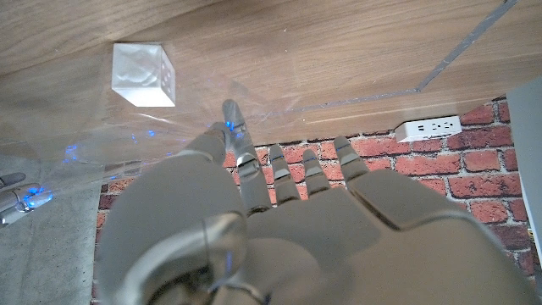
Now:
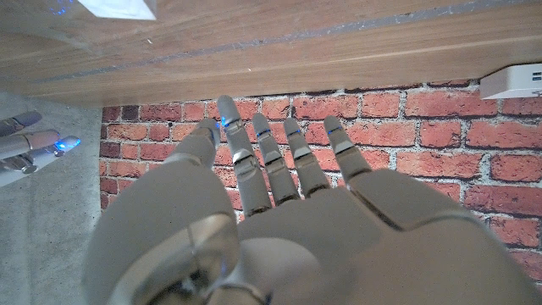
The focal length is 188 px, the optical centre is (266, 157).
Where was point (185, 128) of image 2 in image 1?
hidden
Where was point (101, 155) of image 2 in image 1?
[100, 207]
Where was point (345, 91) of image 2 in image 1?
[308, 141]
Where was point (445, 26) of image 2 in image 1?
[350, 107]
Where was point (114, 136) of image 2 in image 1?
[115, 189]
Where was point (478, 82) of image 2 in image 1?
[394, 131]
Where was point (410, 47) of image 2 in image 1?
[337, 116]
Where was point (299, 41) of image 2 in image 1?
[268, 116]
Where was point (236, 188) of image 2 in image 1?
hidden
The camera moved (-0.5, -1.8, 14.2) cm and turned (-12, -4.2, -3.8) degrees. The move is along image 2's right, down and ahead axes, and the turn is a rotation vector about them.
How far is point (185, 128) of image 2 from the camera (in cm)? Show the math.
In image 1: hidden, so can't triangulate
Depth: about 67.8 cm
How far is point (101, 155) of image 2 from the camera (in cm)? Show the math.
In image 1: (100, 207)
Lens distortion: small
With the camera's turn undone = (100, 207) rotated by (12, 4.2, 3.8) degrees = (125, 155)
Shift in x = 125 - 101 = 24 px
Pixels from centre = 125 - 266 = -141 px
Depth = (focal length * move right - pixels from centre * move ahead) / shift = (188 * (-0.5) - (-141) * 14.2) / 24 = (-94 - (-2002.2)) / 24 = 1908.2 / 24 = 79.5 cm
